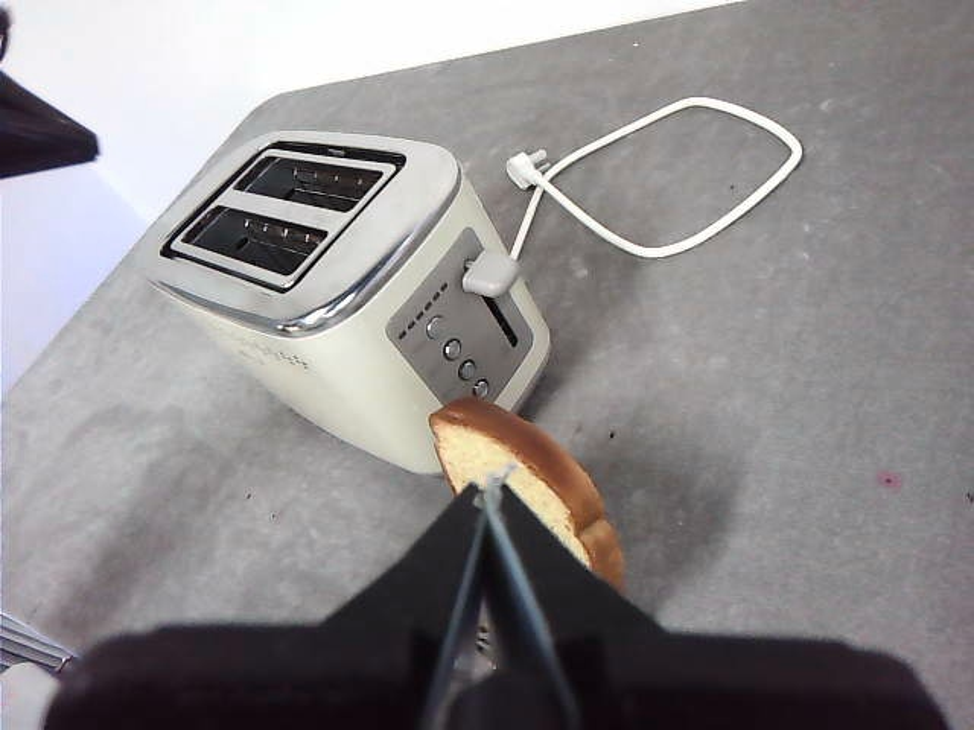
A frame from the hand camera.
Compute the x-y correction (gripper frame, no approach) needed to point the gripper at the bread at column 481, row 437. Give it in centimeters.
0.8 to the left, 7.6 down

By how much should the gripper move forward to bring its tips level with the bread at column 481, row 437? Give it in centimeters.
17.1

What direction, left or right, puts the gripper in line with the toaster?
left

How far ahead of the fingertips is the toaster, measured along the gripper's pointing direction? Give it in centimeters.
26.4

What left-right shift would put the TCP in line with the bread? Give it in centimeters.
0.8 to the left

